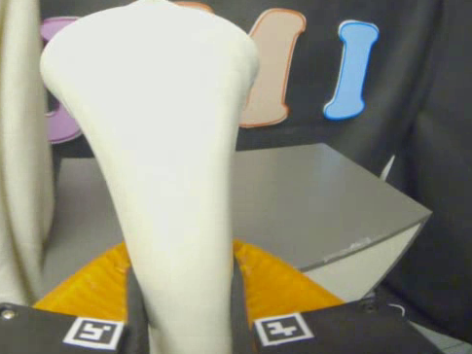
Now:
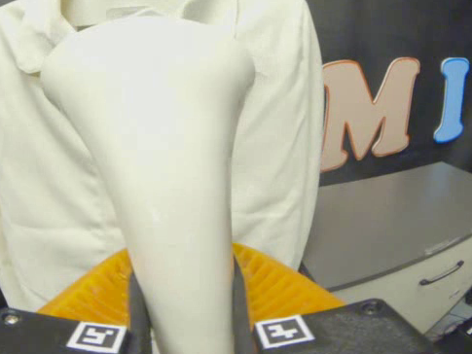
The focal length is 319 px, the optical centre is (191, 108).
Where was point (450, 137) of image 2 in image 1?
[345, 115]
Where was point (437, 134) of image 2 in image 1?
[328, 109]
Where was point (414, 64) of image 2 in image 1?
[297, 19]
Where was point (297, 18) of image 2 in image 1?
out of view
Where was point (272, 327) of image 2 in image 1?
on the gripper
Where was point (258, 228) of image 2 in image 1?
out of view
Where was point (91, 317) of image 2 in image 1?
on the gripper
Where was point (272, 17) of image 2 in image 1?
out of view
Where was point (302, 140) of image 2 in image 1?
out of view
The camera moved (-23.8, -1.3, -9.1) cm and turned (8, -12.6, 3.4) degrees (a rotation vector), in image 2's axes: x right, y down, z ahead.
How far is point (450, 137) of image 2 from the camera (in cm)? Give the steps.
Same point in image 1: (345, 115)
Lens distortion: too large to triangulate
Estimated depth ~ 77.1 cm
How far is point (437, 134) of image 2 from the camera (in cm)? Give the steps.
Same point in image 1: (328, 109)
Lens distortion: too large to triangulate
Estimated depth ~ 76.2 cm
